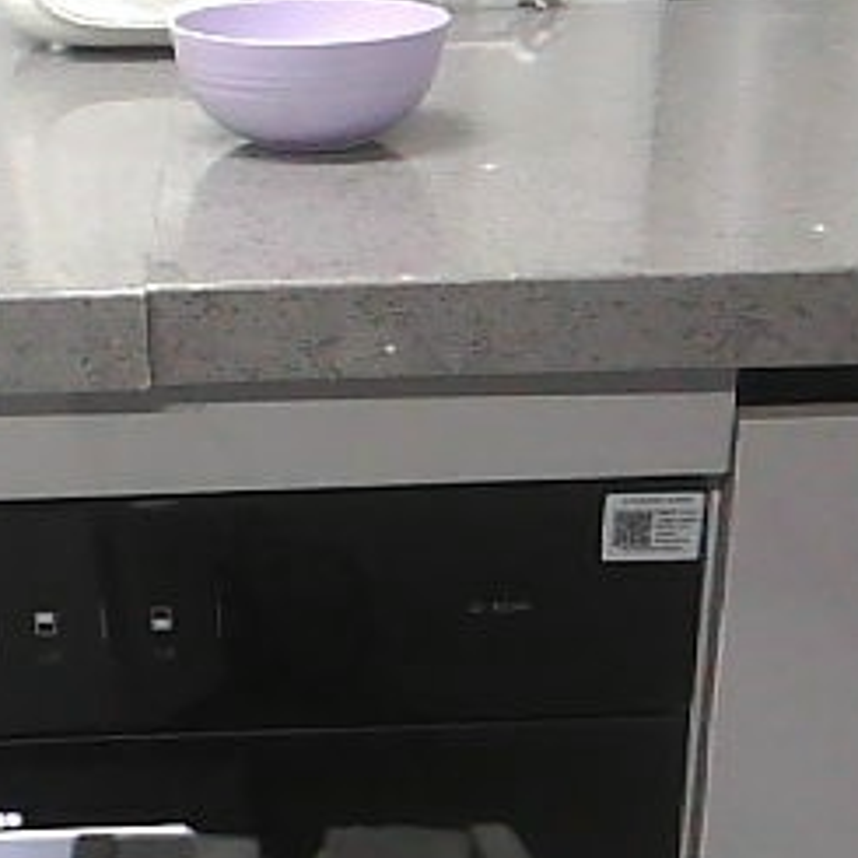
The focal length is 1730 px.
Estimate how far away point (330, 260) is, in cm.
65.7
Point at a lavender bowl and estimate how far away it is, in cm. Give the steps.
Pixel: (295, 71)
Opposite edges: (180, 73), (436, 73)
Size in the image = 436 - 180 = 256 px
Real size ≈ 11.8 cm
Depth = focal length · real size / size in the image = 1730 · 11.8 / 256 = 79.7 cm
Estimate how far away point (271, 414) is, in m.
0.662
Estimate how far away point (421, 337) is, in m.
0.641
